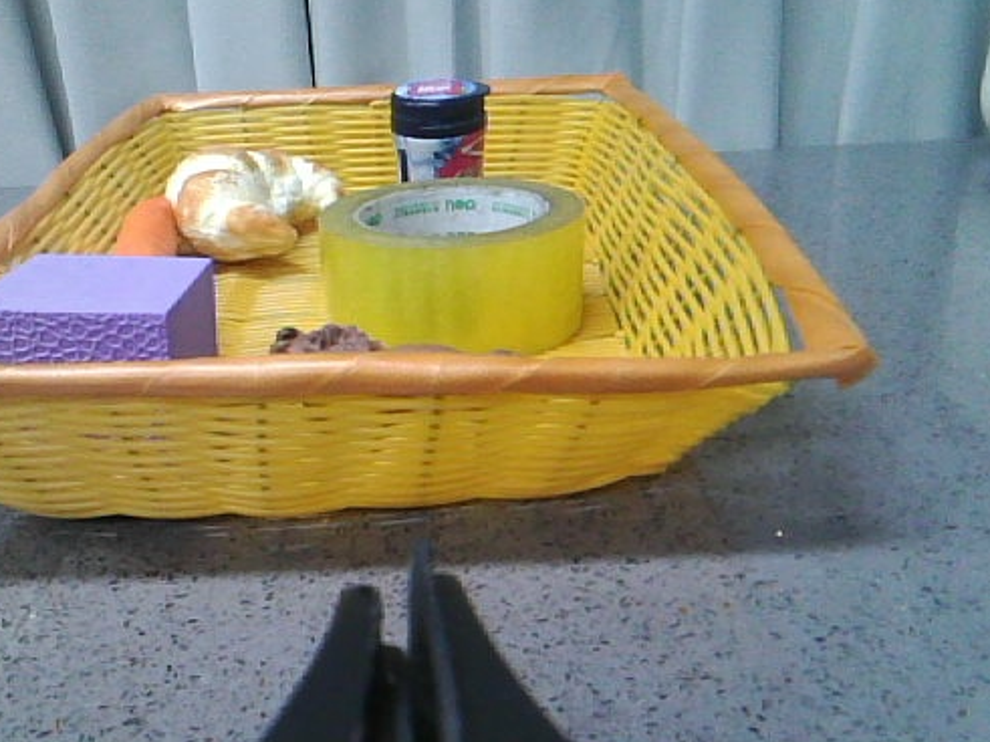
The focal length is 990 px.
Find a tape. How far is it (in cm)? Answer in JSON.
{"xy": [452, 261], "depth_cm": 36.6}
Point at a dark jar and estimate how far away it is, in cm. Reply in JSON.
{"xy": [442, 128], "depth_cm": 47.9}
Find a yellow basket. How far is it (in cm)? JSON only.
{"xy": [353, 440], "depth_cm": 26.5}
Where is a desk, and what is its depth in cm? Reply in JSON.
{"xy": [876, 613], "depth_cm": 25.0}
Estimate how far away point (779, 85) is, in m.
0.713
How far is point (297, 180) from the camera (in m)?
0.536
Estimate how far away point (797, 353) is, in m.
0.244
